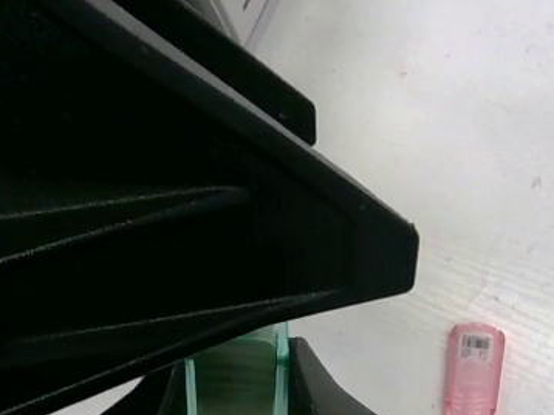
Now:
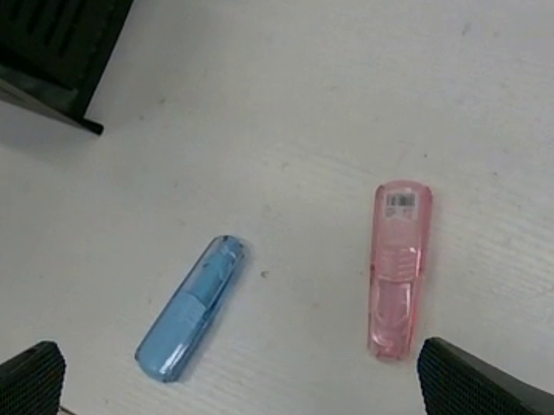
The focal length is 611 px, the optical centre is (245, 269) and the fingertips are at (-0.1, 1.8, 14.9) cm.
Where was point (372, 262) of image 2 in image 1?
[446, 397]
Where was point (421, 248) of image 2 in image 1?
[494, 390]
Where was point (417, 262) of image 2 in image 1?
[489, 403]
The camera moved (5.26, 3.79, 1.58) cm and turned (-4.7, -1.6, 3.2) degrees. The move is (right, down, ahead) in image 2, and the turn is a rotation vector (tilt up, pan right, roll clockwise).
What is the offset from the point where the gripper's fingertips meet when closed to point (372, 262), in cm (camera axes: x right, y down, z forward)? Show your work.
In image 1: (446, 397)
Lens distortion: small
With the camera's turn undone = (446, 397) rotated by (4.7, 1.6, -3.2) degrees = (468, 335)
Parallax in x = 468 − 372 = 96 px
Pixels from centre = 468 − 245 = 223 px
Depth = (focal length × move right − pixels from centre × move ahead) ÷ parallax = (611 × 5.26 − 223 × 1.58) ÷ 96 = (3213.86 − 352.34) ÷ 96 = 2861.52 ÷ 96 = 29.8 cm
Right of the camera = (x − centre x) × depth ÷ focal length = (372 − 245) × 29.8 ÷ 611 = 6.2 cm
Down from the camera = (y − centre y) × depth ÷ focal length = (262 − 269) × 29.8 ÷ 611 = -0.3 cm
Offset = (right, down, depth) − fingertips = (6.2, -0.3, 29.8) − (-0.1, 1.8, 14.9) = (6.3, -2.1, 14.9) cm
Between the fingers? no
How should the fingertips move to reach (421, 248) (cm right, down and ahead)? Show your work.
In image 1: (494, 390)
Lens distortion: small
With the camera's turn undone = (494, 390) rotated by (4.7, 1.6, -3.2) degrees = (516, 325)
Parallax in x = 516 − 421 = 95 px
Pixels from centre = 516 − 245 = 271 px
Depth = (focal length × move right − pixels from centre × move ahead) ÷ parallax = (611 × 5.26 − 271 × 1.58) ÷ 95 = (3213.86 − 428.18) ÷ 95 = 2785.68 ÷ 95 = 29.3 cm
Right of the camera = (x − centre x) × depth ÷ focal length = (421 − 245) × 29.3 ÷ 611 = 8.4 cm
Down from the camera = (y − centre y) × depth ÷ focal length = (248 − 269) × 29.3 ÷ 611 = -1.0 cm
Offset = (right, down, depth) − fingertips = (8.4, -1.0, 29.3) − (-0.1, 1.8, 14.9) = (8.5, -2.8, 14.4) cm
Between the fingers? no
